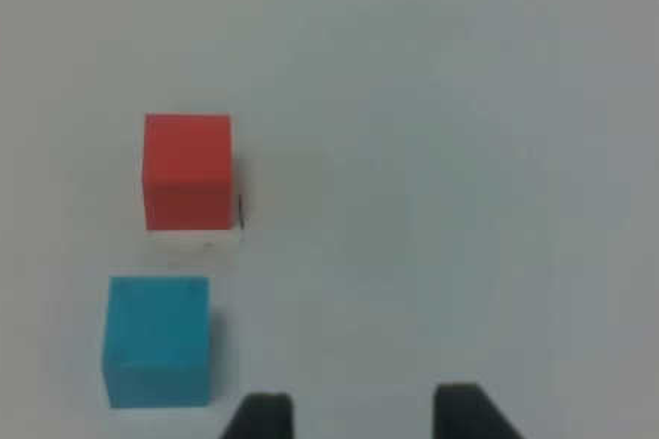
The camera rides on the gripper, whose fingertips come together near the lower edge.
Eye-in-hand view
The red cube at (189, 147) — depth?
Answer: 417 millimetres
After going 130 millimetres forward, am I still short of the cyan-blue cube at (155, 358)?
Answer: Yes
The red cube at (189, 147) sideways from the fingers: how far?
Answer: 56 millimetres to the left
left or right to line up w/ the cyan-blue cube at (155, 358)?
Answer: Left
